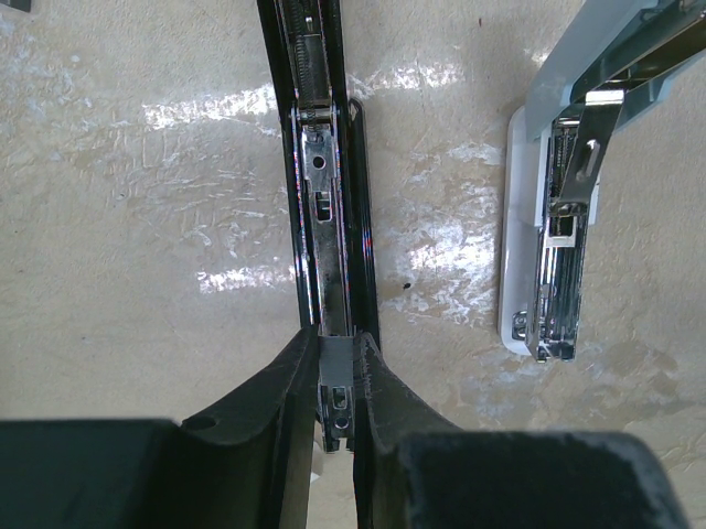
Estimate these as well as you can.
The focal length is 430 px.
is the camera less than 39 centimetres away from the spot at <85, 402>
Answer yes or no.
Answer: yes
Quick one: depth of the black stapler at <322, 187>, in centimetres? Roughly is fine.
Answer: 15 centimetres
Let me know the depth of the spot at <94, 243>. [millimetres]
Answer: 191 millimetres
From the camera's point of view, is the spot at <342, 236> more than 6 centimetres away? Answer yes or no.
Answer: yes
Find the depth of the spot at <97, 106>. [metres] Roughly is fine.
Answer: 0.17 metres
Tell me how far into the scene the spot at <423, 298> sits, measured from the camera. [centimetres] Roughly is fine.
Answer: 19 centimetres
